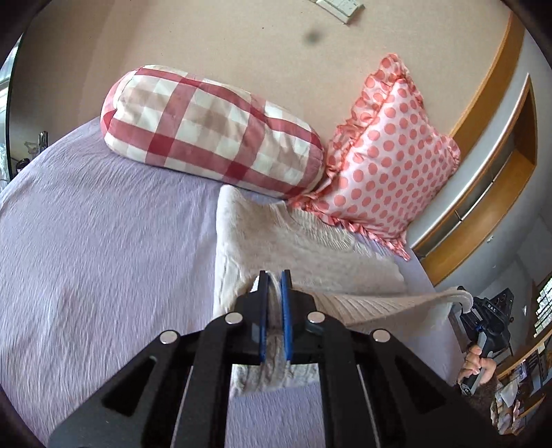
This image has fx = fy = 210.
> Which has the larger distance to the camera, the pink polka-dot pillow or the point at (444, 287)?
The point at (444, 287), it's more distant.
> Check whether the camera can see a red checked bolster pillow.
yes
